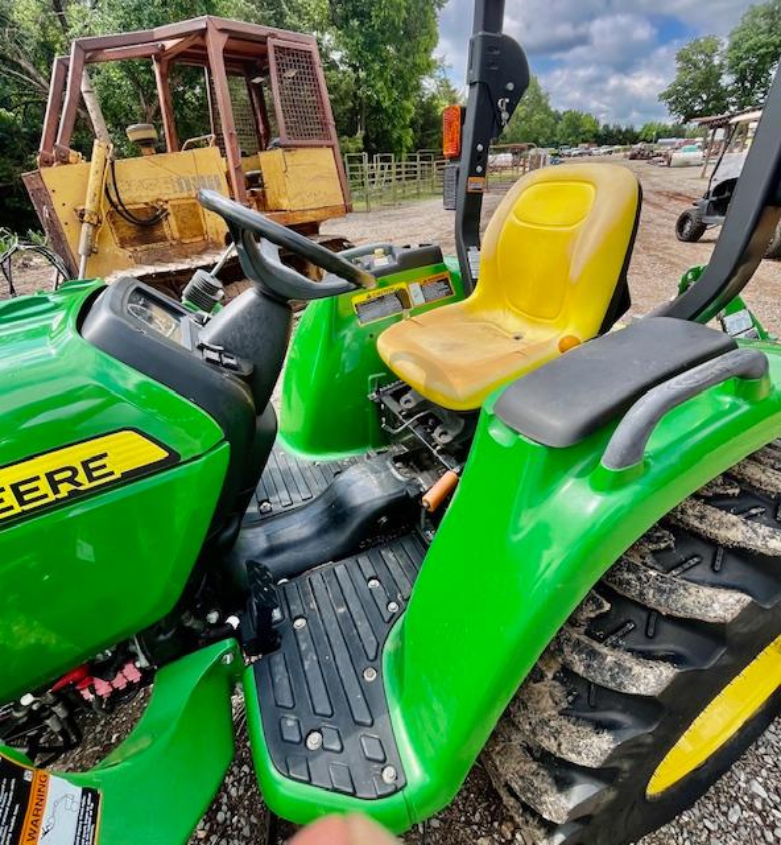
How long is the yellow tractor seat, as best you can tell? Tell me briefly.
That's around 58.7 cm.
which is nearer, the black floor mat at pixel (x=337, y=672) or the yellow tractor seat
Tell me briefly.
The black floor mat is closer to the camera.
